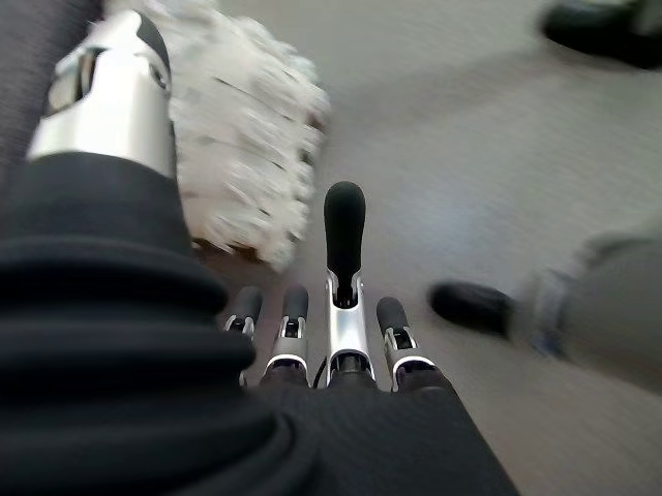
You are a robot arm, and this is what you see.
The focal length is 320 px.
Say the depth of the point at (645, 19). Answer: 454 mm
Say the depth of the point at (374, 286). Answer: 546 mm
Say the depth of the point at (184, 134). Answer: 383 mm
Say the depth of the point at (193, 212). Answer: 446 mm
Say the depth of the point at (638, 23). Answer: 458 mm
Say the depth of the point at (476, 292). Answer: 491 mm
